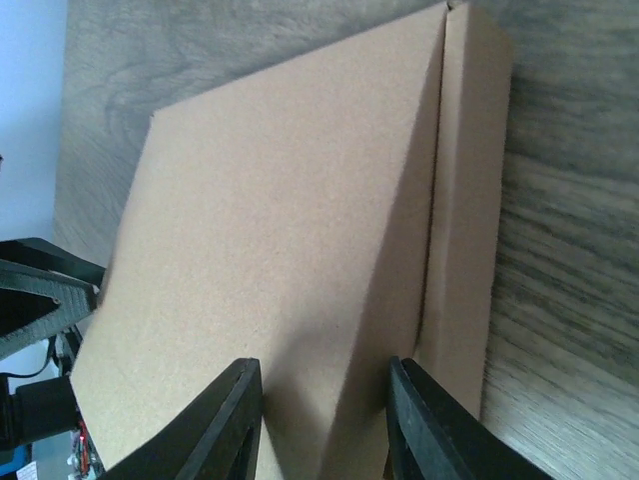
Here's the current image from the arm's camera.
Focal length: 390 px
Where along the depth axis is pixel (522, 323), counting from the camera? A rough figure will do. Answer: 117 mm
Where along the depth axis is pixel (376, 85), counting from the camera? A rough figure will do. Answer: 100 mm
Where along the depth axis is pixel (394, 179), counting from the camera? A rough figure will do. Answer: 89 mm
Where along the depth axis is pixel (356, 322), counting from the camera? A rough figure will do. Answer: 84 mm
